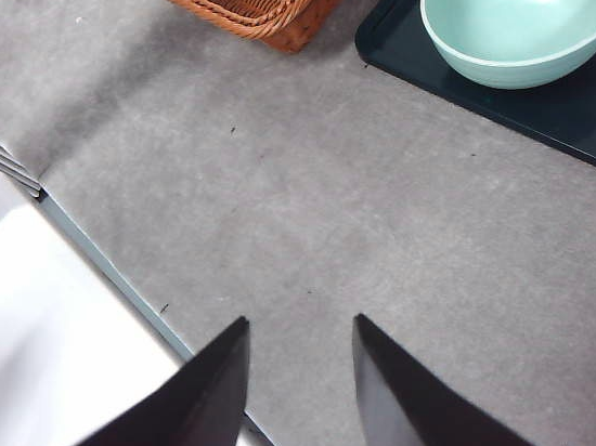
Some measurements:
up-down alignment to the teal bowl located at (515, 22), tool frame ... up: 7.4 centimetres
up-down alignment to the tray located at (583, 114), tool frame ... up: 2.0 centimetres
required lateral move for the tray located at (583, 114) ... right
approach-axis distance from the jaw tips to the tray located at (583, 114) ... 20.5 centimetres
left or right from the fingertips to the teal bowl ... right
the teal bowl along-axis offset from the jaw tips ... 27.1 centimetres
